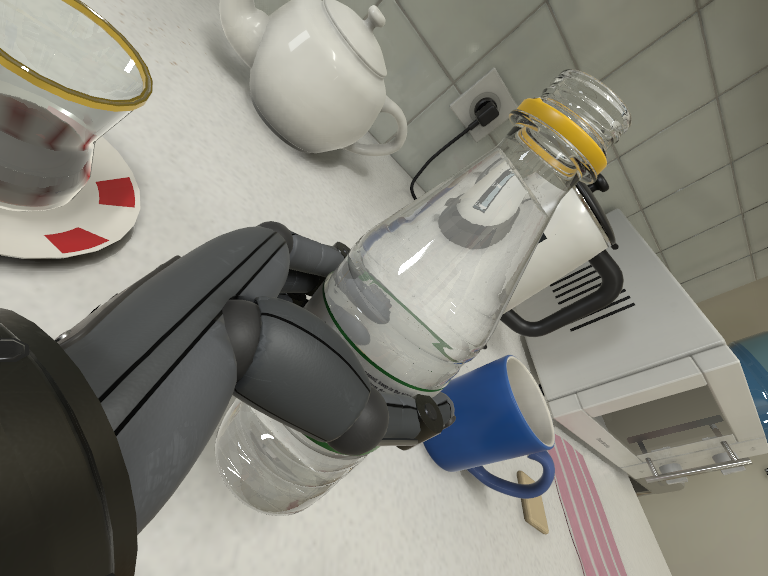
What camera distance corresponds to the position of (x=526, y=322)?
1.698ft

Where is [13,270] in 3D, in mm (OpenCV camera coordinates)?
(-163, -8, 158)

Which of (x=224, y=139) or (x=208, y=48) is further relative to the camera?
(x=208, y=48)

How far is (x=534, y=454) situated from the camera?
29.5 centimetres

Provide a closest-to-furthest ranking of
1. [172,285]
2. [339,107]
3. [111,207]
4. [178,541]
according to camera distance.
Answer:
[172,285] < [178,541] < [111,207] < [339,107]

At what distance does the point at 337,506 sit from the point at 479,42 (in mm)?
606

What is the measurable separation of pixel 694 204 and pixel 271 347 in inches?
37.24

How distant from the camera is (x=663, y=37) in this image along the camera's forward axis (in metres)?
0.53

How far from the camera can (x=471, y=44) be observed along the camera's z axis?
1.736 ft

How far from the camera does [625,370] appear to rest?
21.90 inches

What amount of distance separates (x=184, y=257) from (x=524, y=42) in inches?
24.39

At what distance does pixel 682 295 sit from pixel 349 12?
0.60 meters

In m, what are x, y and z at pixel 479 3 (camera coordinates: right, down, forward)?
(0.131, -0.391, 0.495)

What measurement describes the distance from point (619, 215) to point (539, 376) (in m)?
0.35

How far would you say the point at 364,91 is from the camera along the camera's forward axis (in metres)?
0.35

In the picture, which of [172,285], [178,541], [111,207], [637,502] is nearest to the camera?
[172,285]

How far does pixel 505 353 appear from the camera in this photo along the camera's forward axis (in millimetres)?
612

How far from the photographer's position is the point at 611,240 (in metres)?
0.41

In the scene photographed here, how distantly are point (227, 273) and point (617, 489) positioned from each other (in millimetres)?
932

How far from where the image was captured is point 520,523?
0.38 meters

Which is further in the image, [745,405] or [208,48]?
[745,405]

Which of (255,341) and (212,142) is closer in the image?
(255,341)

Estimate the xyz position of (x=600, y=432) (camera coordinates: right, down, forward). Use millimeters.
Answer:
(383, 256, 636)
